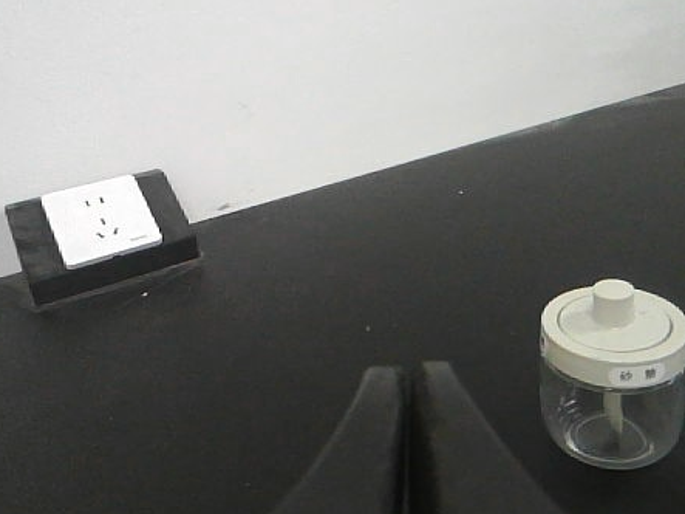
I'd like to know the width of the lid knob at pixel (x=614, y=311).
0.8 inches
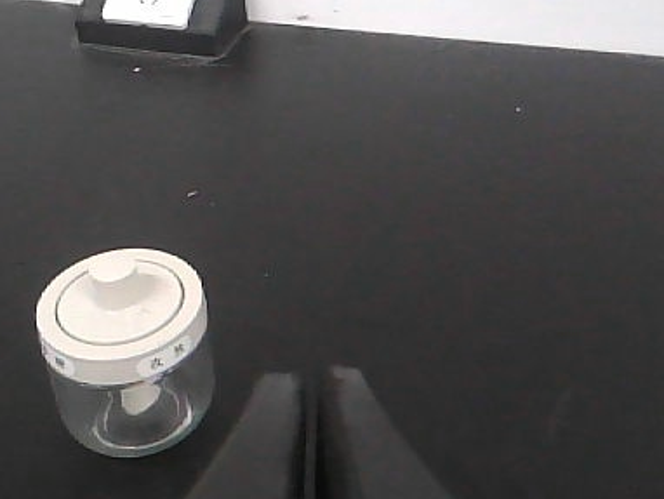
I'd like to know the width of the jar at pixel (x=122, y=317).
2.9 inches
